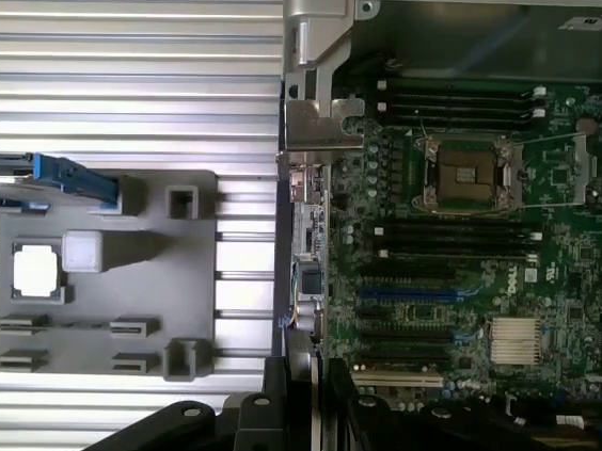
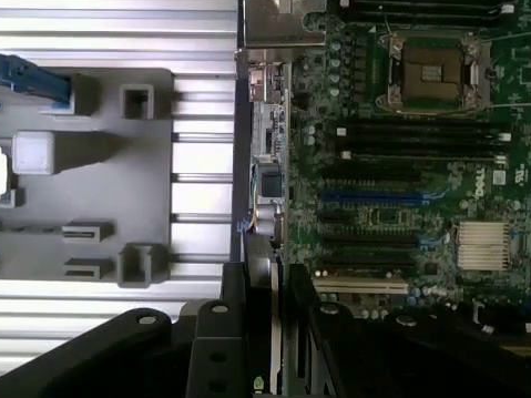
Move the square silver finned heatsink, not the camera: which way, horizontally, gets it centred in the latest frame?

left

